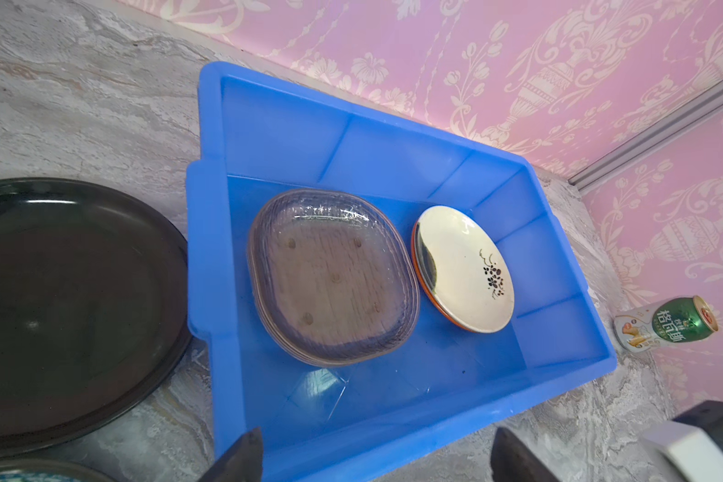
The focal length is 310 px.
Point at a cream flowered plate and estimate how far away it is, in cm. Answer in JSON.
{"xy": [464, 268], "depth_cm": 37.7}
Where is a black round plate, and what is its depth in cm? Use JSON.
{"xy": [51, 313], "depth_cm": 18.4}
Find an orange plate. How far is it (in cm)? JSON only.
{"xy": [418, 271], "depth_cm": 31.5}
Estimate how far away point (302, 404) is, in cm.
23.5
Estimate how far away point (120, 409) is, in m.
0.173
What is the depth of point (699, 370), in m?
0.572
